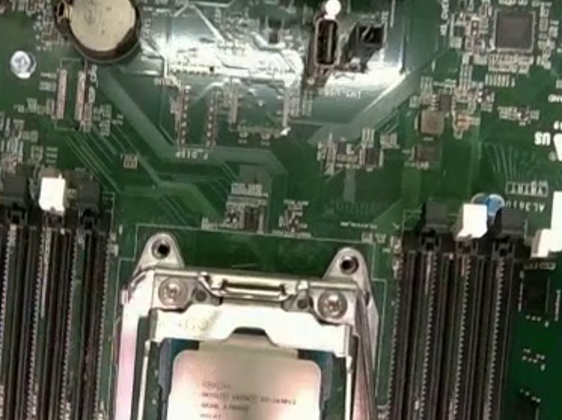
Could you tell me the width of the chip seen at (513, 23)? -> That'd be about 1.1 centimetres.
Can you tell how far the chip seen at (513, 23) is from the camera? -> Its depth is about 17.7 centimetres.
